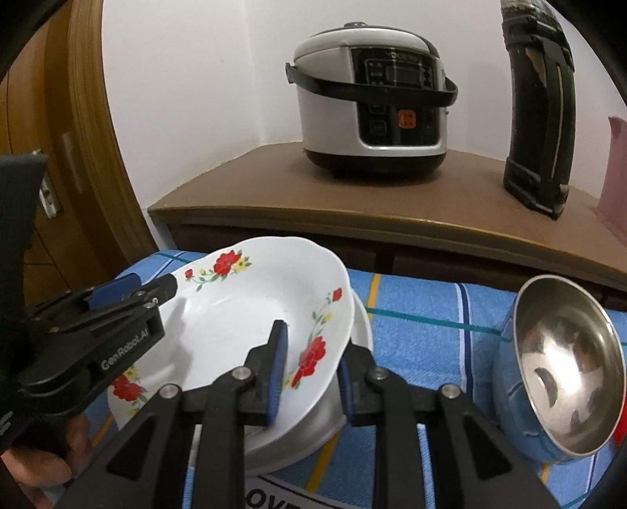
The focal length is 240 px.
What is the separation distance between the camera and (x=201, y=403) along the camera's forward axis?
0.066 meters

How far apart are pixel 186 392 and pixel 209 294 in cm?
12.2

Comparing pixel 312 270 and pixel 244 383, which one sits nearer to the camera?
pixel 244 383

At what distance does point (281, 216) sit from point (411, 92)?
19.7 cm

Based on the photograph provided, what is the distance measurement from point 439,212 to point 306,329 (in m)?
0.168

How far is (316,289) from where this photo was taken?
0.470ft

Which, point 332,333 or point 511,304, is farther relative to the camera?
point 511,304

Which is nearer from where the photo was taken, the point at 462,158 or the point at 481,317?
the point at 481,317

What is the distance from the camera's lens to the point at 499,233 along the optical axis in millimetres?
166

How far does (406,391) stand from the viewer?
6.5cm

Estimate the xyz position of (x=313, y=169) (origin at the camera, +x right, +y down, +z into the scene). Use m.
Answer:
(0.011, -0.148, 0.339)

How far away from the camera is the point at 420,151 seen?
22.4cm

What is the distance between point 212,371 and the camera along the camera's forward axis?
136mm

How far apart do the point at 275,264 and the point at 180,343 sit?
94 millimetres

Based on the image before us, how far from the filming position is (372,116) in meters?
0.207

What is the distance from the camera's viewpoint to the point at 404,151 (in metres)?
0.223

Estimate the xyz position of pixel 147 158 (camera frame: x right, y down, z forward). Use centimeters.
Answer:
(-26.2, -18.0, 30.2)
